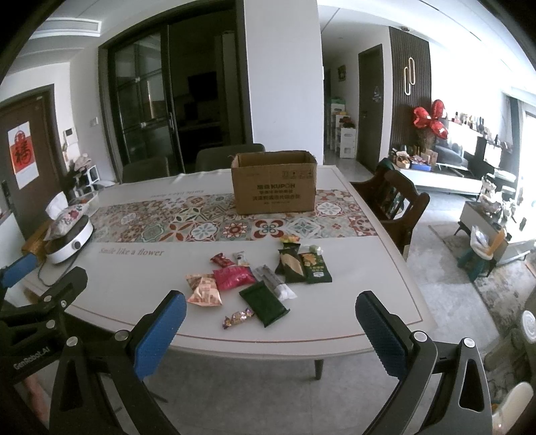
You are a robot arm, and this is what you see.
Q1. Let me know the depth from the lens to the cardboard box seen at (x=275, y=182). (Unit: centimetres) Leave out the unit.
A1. 54.2

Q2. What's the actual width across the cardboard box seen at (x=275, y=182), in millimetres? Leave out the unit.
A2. 226

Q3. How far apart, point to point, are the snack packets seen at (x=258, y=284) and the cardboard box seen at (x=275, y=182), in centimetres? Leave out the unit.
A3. 28.4

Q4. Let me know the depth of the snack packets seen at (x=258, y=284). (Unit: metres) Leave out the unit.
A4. 0.376

